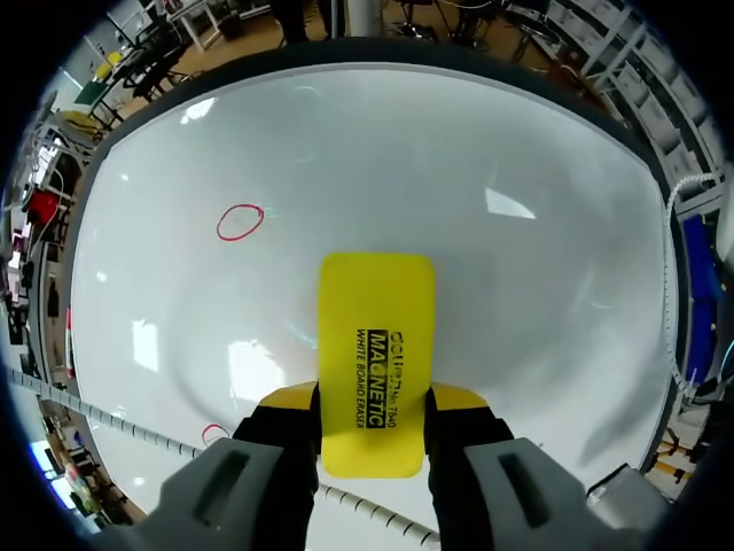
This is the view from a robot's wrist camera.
From the camera, how far is point (x=354, y=277), in mm? Number only. Answer: 91
From the camera, how far is point (x=251, y=354), in mm? Number only. Answer: 123
From the camera, how far is point (x=405, y=304), in mm? Number only. Answer: 90
From the camera, how far is point (x=225, y=115), in mm? Number only. Answer: 147
